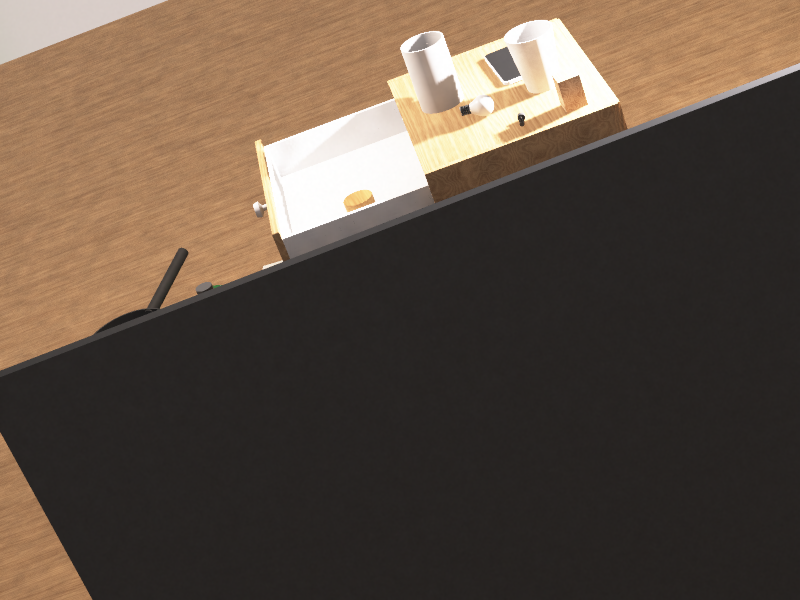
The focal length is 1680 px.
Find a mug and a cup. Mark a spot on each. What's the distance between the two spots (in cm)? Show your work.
Mug: at (432, 72), depth ≈ 275.8 cm
Cup: at (534, 54), depth ≈ 268.7 cm
Offset across the image ≈ 16.3 cm
Depth offset = 275.8 - 268.7 = 7.1 cm
Total distance = √(offset across the image² + depth offset²) = √(16.3² + 7.1²) = 17.8 cm
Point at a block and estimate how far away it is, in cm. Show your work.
Pixel: (570, 89)
Edges: (564, 71), (575, 108)
Apparent size = √((575 - 564)² + (108 - 71)²) = 39 px
Actual size ≈ 6.1 cm
Distance from the camera = focal length · actual size / apparent size = 1680 · 6.1 / 39 = 262.8 cm
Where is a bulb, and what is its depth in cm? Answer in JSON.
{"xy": [478, 106], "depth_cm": 270.5}
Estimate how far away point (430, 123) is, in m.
2.771
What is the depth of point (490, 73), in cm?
286.4
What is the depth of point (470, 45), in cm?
582.7
